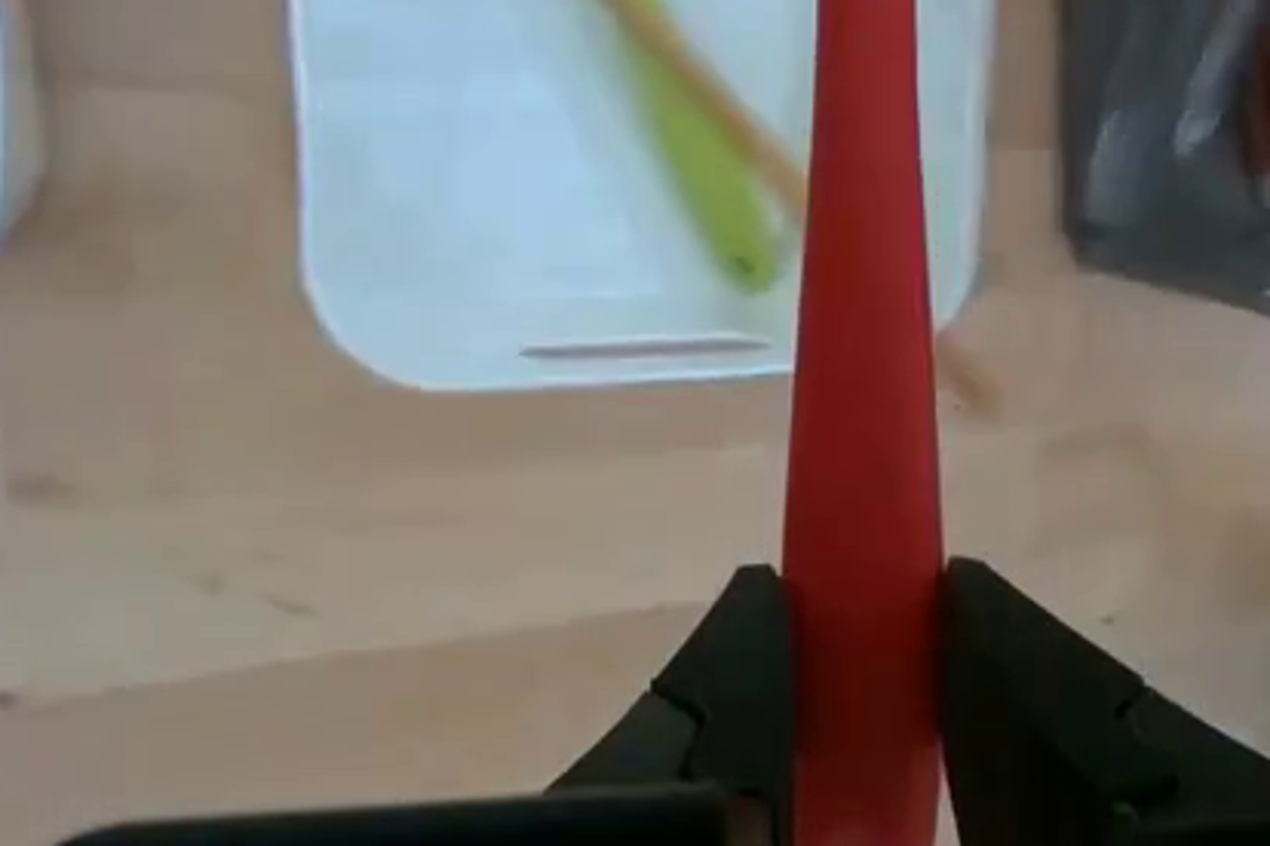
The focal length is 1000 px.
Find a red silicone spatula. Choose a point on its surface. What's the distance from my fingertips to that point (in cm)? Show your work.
Where the fingertips would meet: pixel (864, 600), depth ≈ 11.0 cm
Red silicone spatula: pixel (863, 498), depth ≈ 9.8 cm
Forward = object depth − fingertip depth = 9.8 − 11.0 = -1.2 cm
Right of the fingertips ≈ -0.1 cm
Down from the fingertips ≈ -1.2 cm
Distance = √(forward² + right² + down²) = √((-1.2)² + (-0.1)² + (-1.2)²) = 1.7 cm
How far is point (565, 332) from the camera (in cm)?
26.9
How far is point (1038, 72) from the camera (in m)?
0.32
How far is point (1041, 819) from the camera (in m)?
0.07
